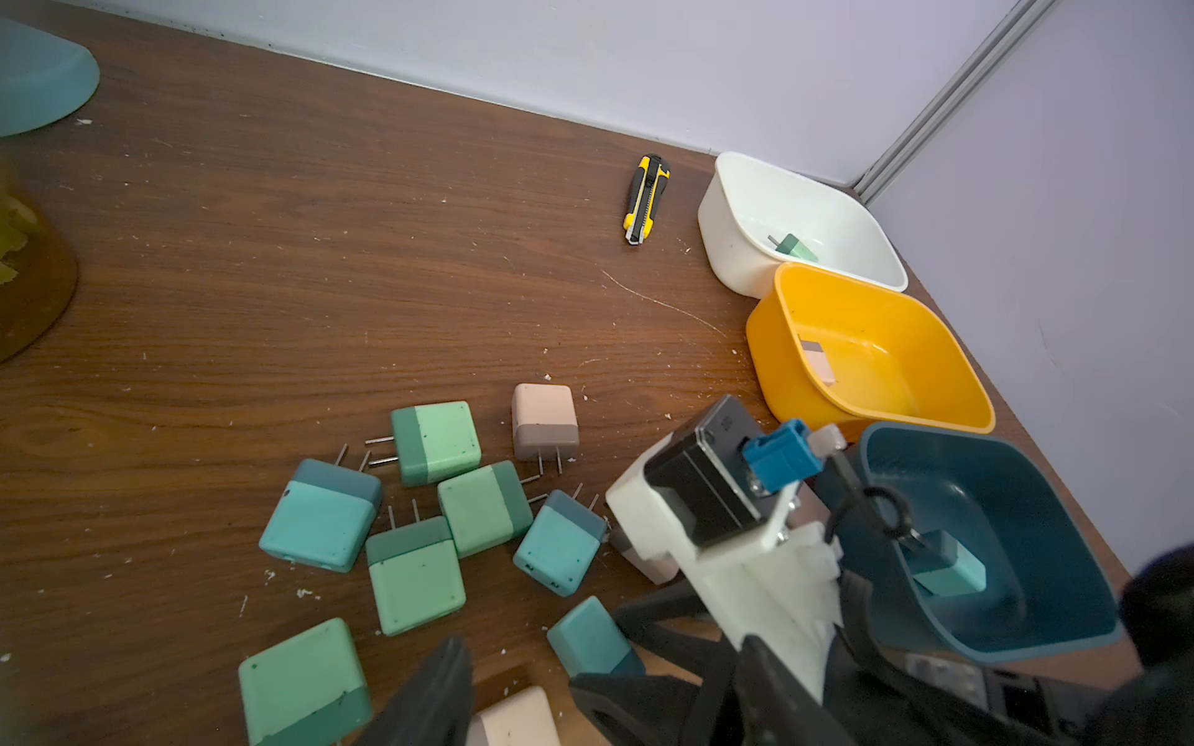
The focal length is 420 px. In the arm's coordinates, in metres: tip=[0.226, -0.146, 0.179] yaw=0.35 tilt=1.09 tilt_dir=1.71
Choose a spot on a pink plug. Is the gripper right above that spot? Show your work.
Pink plug: at (517, 717)
Spot straight below the gripper: (487, 678)
Gap right in the picture ~ 0.011 m
Gap up in the picture ~ -0.016 m
Picture right, in the arm's axes = (cos(yaw), sin(yaw)) = (cos(0.35), sin(0.35)) = (0.939, 0.343)
Picture up, in the arm's axes = (-sin(yaw), cos(yaw)) = (-0.343, 0.939)
Move = gap right * picture right + gap up * picture up = 0.011 * (0.939, 0.343) + (-0.016) * (-0.343, 0.939) = (0.016, -0.011) m
Goal = tip + move = (0.226, -0.146) + (0.016, -0.011) = (0.242, -0.157) m
Length of the move = sqrt(0.016**2 + (-0.011)**2) = 0.019 m
Lined up (within 0.02 m)? 0.019 < 0.02, so yes
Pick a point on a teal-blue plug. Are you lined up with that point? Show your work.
Teal-blue plug: at (590, 635)
Spot straight below the gripper: (487, 678)
Gap right in the picture ~ 0.044 m
Gap up in the picture ~ 0.016 m
Picture right, in the arm's axes = (cos(yaw), sin(yaw)) = (cos(0.35), sin(0.35)) = (0.939, 0.343)
Picture up, in the arm's axes = (-sin(yaw), cos(yaw)) = (-0.343, 0.939)
Move = gap right * picture right + gap up * picture up = 0.044 * (0.939, 0.343) + 0.016 * (-0.343, 0.939) = (0.036, 0.030) m
Goal = tip + move = (0.226, -0.146) + (0.036, 0.030) = (0.262, -0.116) m
Length of the move = sqrt(0.036**2 + 0.030**2) = 0.047 m
Lined up (within 0.02 m)? 0.047 >= 0.02, so no
